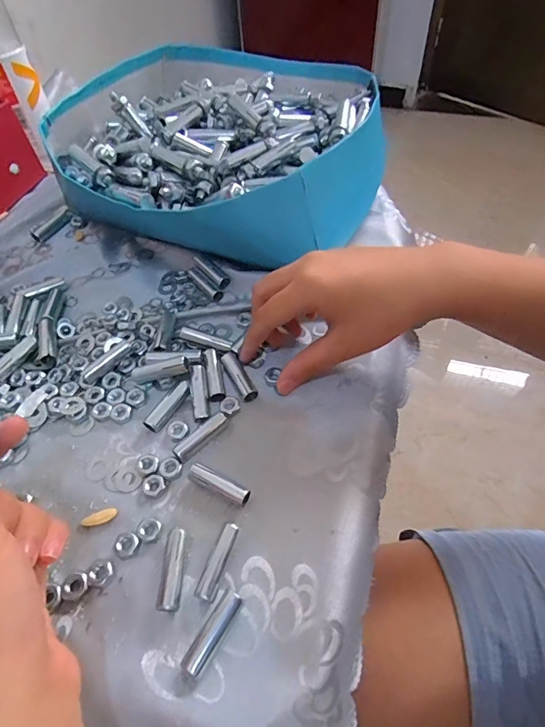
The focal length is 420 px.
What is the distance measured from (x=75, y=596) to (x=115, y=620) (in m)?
0.026

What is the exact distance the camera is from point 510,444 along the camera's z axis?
1.071 meters

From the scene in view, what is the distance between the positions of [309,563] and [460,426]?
100.4cm

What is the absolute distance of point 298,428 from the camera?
280 millimetres

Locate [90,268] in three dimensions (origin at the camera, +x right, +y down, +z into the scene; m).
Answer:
(-0.166, -0.087, 0.385)

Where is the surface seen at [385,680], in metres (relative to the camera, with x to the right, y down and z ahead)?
(0.072, 0.202, 0.270)

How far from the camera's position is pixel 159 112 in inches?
14.65

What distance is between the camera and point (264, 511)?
0.249 metres

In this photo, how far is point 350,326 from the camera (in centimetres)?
26.1

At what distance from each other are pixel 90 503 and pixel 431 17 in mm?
2499

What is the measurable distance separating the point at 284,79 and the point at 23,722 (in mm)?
547

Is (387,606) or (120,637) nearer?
(120,637)

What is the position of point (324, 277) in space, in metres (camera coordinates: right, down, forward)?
(0.031, -0.051, 0.250)

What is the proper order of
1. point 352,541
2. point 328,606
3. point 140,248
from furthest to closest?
1. point 140,248
2. point 352,541
3. point 328,606

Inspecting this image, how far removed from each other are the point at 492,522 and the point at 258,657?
0.933 m

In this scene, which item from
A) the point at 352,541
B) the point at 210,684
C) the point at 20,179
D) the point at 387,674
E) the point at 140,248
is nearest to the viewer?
the point at 210,684

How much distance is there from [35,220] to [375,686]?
49.2cm

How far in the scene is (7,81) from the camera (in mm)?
445

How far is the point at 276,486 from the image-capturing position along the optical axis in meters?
0.257

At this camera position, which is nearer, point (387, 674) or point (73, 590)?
point (73, 590)

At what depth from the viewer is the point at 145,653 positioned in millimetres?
208

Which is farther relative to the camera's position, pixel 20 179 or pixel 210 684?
pixel 20 179

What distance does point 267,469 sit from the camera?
10.40 inches
